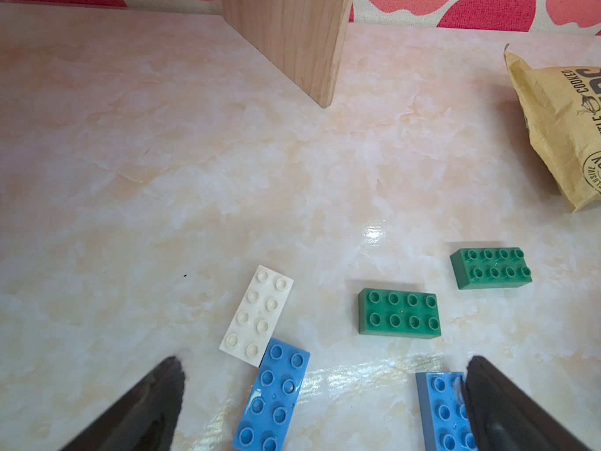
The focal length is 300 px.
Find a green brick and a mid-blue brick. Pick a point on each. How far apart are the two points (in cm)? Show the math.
Green brick: at (395, 313), depth ≈ 24.2 cm
Mid-blue brick: at (268, 412), depth ≈ 19.8 cm
Offset in the image plane ≈ 10.6 cm
Depth offset = 24.2 - 19.8 = 4.4 cm
Distance = sqrt(offset in the image plane^2 + depth offset^2) = sqrt(10.6^2 + 4.4^2) = 11.5 cm
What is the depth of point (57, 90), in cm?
32.1
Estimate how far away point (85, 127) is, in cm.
30.4
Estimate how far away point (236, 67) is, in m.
0.376
